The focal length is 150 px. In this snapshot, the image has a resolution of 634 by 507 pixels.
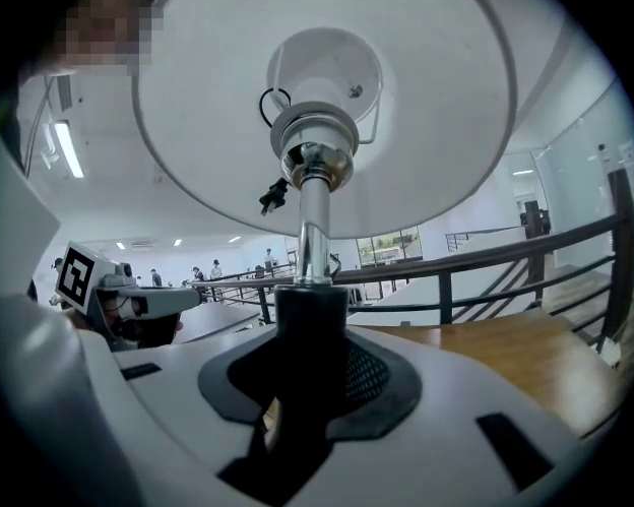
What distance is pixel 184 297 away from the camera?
155 millimetres

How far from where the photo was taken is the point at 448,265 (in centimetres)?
60.1

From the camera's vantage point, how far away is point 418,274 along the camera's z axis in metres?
0.697

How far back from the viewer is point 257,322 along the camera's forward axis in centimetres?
126.2

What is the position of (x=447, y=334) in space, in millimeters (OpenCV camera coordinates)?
(562, 351, 496)

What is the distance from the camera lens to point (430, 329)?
57.8 centimetres

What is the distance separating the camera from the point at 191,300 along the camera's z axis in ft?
0.528

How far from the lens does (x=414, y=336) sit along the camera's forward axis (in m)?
0.568

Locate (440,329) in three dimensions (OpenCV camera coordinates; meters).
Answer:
(0.567, 0.351, 0.551)

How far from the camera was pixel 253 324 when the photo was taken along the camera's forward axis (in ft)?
4.035

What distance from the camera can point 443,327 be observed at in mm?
556
